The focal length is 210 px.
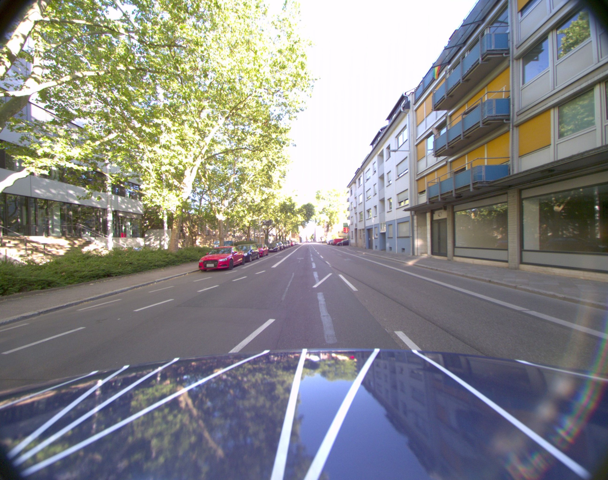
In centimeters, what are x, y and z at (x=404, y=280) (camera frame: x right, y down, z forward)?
(402, 157, 868)

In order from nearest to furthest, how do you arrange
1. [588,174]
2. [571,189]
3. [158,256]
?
1. [588,174]
2. [571,189]
3. [158,256]

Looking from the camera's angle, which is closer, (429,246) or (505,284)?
(505,284)

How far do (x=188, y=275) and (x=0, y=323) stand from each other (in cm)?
695

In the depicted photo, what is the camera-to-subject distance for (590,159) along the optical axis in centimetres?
577

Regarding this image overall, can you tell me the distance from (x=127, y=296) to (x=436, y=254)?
16800 mm

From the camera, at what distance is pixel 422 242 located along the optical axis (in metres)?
16.8

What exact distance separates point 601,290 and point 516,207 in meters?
4.01

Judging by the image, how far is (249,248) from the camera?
18.7 metres

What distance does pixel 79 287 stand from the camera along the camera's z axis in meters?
8.06

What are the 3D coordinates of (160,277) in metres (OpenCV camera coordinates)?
(-7.32, 1.77, 10.83)

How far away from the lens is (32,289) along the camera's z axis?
6775 millimetres

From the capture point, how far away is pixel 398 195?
67.5 ft

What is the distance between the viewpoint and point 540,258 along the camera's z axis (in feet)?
26.4

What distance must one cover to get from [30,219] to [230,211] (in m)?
15.6

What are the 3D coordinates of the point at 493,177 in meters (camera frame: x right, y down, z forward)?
(7.96, -2.75, 9.00)

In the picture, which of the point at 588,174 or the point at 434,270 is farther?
the point at 434,270

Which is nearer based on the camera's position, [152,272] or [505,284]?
[505,284]

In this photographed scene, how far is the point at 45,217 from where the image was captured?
18.7 meters

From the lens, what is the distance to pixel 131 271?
10501 mm

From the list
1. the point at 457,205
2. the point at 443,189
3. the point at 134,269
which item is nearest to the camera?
the point at 134,269

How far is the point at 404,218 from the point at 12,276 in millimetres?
22107

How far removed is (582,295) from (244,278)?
1104 cm
